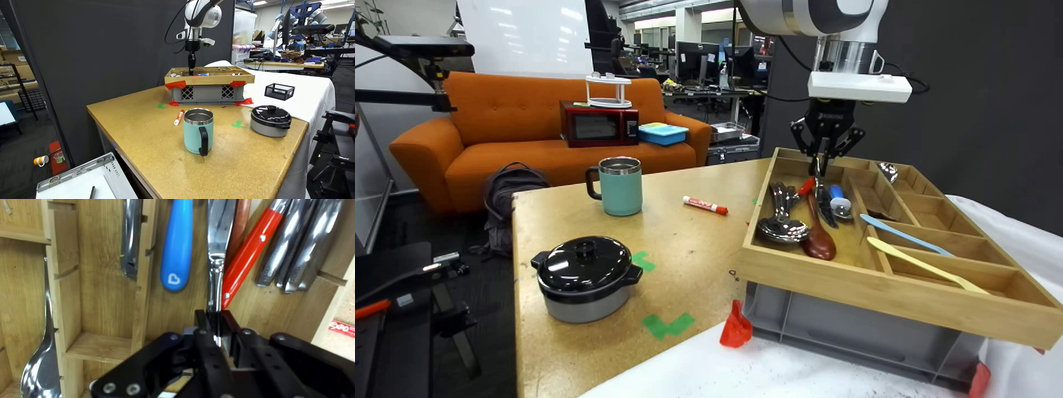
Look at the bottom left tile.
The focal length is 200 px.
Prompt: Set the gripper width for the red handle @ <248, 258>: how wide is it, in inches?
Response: The red handle @ <248, 258>: about 0.6in.

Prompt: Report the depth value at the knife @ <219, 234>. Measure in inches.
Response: I'd say 5.9in.

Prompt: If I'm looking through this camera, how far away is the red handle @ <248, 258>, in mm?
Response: I'd estimate 156mm.

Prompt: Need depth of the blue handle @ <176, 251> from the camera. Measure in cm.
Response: Somewhere near 15.6cm.

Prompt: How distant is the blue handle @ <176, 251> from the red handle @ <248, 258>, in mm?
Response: roughly 55mm

